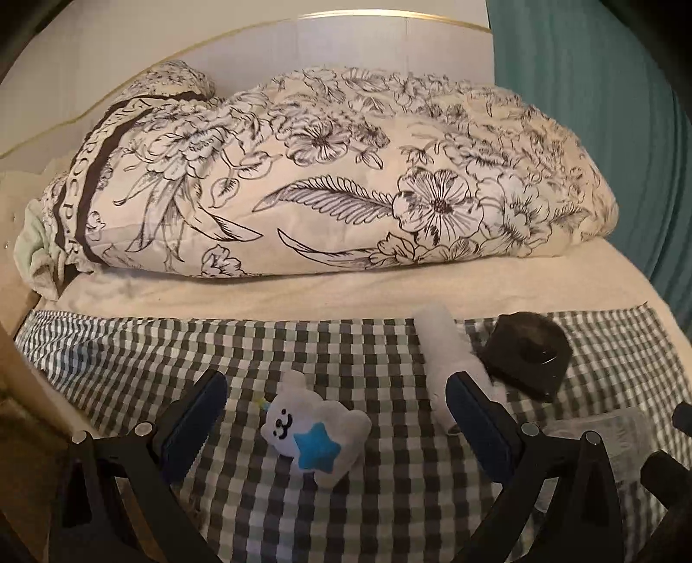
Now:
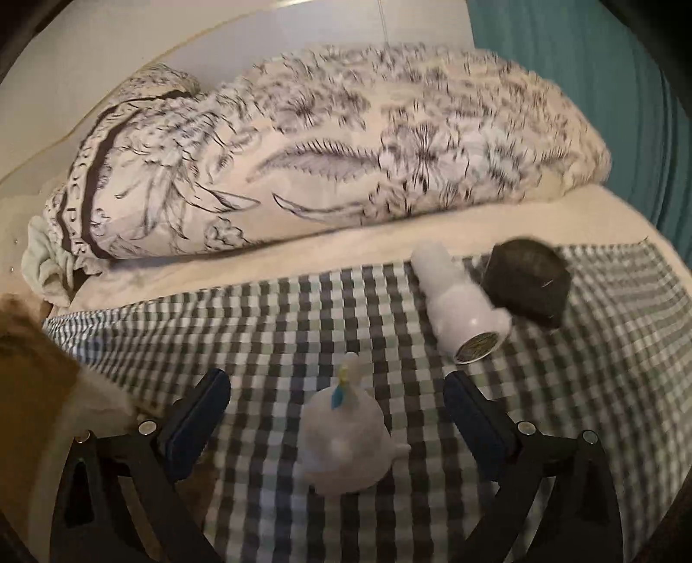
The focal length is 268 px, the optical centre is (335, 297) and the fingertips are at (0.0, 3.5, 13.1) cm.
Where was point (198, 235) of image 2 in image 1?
[195, 259]
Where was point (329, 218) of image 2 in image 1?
[334, 261]
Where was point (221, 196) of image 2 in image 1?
[223, 223]
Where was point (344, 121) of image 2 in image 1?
[360, 158]
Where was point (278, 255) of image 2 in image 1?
[276, 292]
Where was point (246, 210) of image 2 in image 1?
[247, 242]
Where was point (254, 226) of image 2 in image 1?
[254, 259]
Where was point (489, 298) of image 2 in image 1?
[488, 369]
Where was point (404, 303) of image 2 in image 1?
[402, 366]
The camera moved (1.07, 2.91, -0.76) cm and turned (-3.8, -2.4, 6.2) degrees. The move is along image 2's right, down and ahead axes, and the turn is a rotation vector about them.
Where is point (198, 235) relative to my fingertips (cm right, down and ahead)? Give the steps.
Match in image 1: (195, 259)
Lens distortion: too large to triangulate
Depth ≈ 27.1 cm
Right of the camera ≈ -15.6 cm
Down from the camera ≈ -7.1 cm
Offset = (right, down, depth) − fingertips = (-15.6, -7.1, 27.1) − (0.0, 3.5, 13.1) = (-15.6, -10.6, 14.0) cm
If I closed now, would that point be between the fingertips? no
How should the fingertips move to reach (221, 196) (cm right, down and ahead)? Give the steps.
Match in image 1: (223, 223)
Lens distortion: too large to triangulate
Depth ≈ 25.2 cm
Right of the camera ≈ -12.1 cm
Down from the camera ≈ -10.7 cm
Offset = (right, down, depth) − fingertips = (-12.1, -10.7, 25.2) − (0.0, 3.5, 13.1) = (-12.1, -14.2, 12.1) cm
If I closed now, would that point be between the fingertips? no
